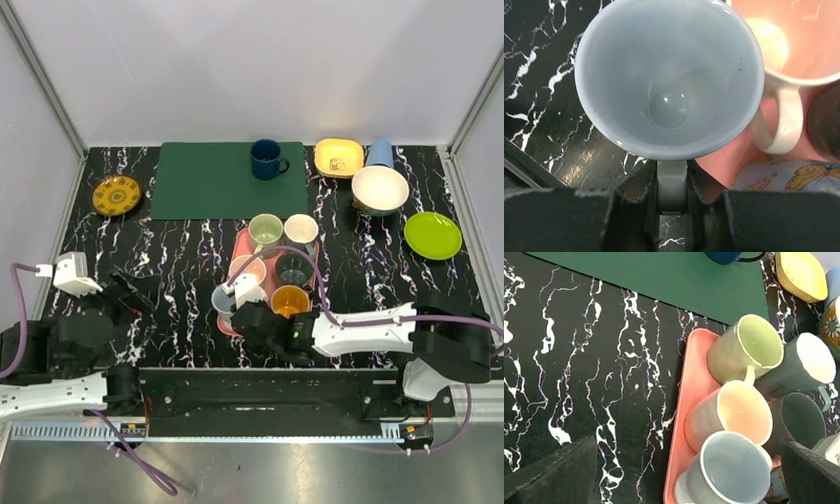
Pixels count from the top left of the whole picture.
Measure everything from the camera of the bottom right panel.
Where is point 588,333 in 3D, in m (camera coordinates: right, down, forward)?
(-0.109, -0.058, 0.462)

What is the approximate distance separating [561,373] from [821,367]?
1.202ft

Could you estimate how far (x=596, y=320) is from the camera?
47.7cm

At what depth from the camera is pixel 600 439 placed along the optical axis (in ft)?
1.332

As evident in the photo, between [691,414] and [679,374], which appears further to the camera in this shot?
[679,374]

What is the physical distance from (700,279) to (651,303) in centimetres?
13.1

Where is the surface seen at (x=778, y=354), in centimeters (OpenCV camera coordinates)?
(15.9, -3.5, 49.8)

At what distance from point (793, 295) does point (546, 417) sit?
23.65 inches

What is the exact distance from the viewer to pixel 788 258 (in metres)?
0.748

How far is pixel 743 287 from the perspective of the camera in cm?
67.3

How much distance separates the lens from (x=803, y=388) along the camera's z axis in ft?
1.610

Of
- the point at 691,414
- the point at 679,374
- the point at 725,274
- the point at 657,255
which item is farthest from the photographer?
the point at 725,274

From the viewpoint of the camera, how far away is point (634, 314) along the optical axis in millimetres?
513

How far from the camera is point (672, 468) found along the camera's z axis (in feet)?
1.400

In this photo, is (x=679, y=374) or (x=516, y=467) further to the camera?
(x=679, y=374)

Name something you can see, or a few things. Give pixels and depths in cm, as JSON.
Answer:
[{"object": "pink tray", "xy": [677, 447], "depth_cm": 44.4}]

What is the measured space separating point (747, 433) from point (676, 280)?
29.3 centimetres

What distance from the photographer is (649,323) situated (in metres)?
0.520
